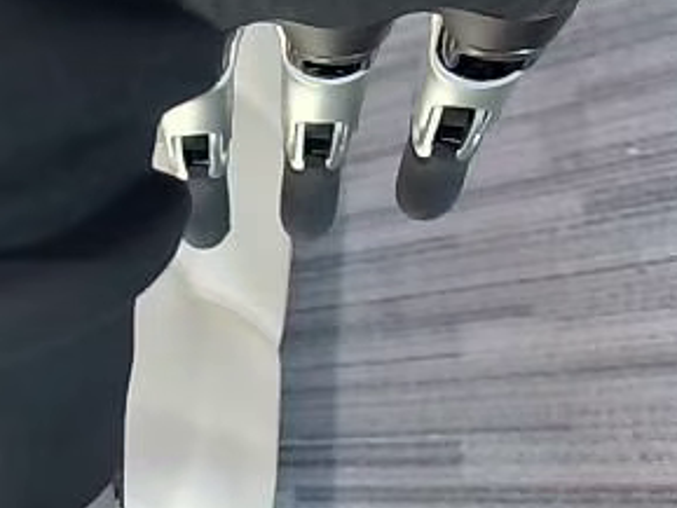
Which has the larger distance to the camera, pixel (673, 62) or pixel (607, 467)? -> The more distant is pixel (673, 62).
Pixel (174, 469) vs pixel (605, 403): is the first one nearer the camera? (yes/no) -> yes
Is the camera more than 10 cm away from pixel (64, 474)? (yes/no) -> no
